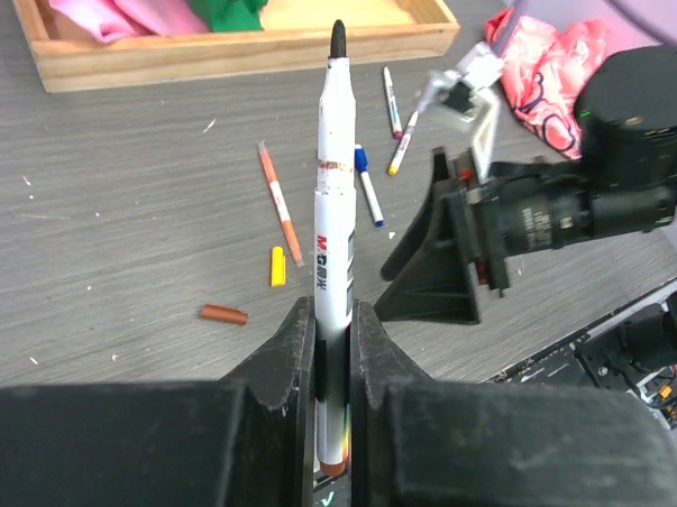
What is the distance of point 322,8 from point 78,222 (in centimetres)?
46.8

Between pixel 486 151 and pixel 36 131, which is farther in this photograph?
pixel 36 131

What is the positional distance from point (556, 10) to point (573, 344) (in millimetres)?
678

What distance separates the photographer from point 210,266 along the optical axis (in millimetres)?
422

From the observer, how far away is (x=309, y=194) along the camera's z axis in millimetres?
500

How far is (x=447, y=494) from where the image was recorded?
3.2 cm

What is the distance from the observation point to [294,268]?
45.3 centimetres

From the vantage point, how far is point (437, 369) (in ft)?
1.52

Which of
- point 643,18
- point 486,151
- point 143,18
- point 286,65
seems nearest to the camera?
point 486,151

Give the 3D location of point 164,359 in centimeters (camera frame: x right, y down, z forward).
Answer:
(-14.8, 9.0, 37.1)

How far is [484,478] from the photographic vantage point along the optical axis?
30 millimetres

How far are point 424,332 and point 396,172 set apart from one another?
210 mm

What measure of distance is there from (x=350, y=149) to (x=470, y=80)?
0.19m

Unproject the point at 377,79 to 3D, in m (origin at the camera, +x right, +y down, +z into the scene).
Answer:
(0.056, -0.250, 0.632)

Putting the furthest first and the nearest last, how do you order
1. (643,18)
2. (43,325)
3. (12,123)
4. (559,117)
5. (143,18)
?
(643,18), (559,117), (143,18), (12,123), (43,325)

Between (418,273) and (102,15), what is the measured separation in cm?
37.9

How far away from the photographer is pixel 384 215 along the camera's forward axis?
52.8cm

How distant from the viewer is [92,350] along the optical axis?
354 millimetres

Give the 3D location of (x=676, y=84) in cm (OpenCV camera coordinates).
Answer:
(16.5, -8.2, 21.4)

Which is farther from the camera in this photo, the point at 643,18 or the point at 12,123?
the point at 643,18

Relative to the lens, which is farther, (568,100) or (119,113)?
(568,100)

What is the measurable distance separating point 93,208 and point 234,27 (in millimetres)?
272

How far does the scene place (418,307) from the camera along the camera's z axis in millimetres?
320
